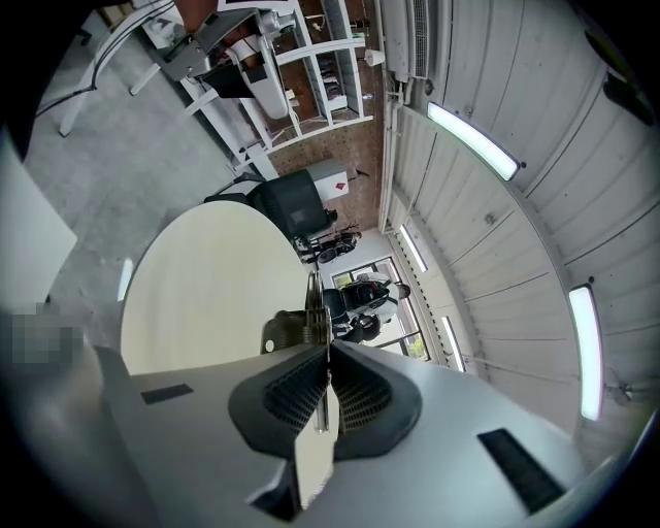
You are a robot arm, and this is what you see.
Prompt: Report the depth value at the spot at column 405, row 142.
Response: 2.43 m

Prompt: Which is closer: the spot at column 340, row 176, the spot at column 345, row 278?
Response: The spot at column 340, row 176

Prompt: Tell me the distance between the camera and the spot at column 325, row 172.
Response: 2.49 m

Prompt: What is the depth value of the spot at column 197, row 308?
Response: 0.22 m

